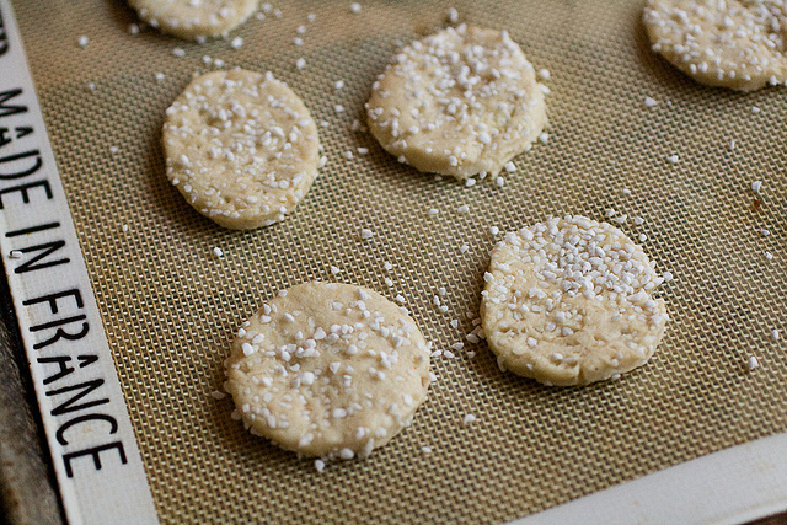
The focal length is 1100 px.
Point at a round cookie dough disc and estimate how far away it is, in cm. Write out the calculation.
Position in the image: (330, 369)
Edges: (226, 371), (428, 369)
Size in the image = √((428 − 226)² + (371 − 369)²) = 202 px
Actual size ≈ 5.0 cm
Distance = focal length × actual size ÷ size in the image = 1100 × 5.0 ÷ 202 = 27.2 cm
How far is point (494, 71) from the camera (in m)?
0.32
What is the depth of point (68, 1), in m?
0.34
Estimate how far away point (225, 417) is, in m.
0.28
